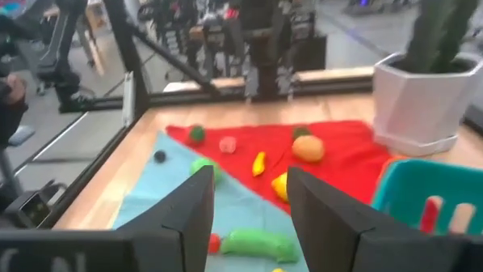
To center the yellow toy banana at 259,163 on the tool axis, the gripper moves 1.8 inches right and 5.5 inches down.
